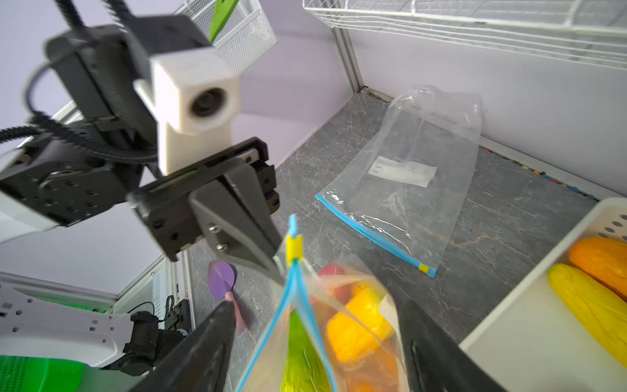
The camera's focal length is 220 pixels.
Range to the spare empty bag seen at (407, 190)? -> 443 millimeters
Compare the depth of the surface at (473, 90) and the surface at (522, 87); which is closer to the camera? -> the surface at (522, 87)
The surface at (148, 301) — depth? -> 630 millimeters
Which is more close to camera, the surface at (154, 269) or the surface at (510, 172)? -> the surface at (510, 172)
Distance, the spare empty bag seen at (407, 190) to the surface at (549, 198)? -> 204 millimeters
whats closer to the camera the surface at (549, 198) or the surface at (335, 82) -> the surface at (549, 198)
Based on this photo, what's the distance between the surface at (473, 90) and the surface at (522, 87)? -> 76 millimeters
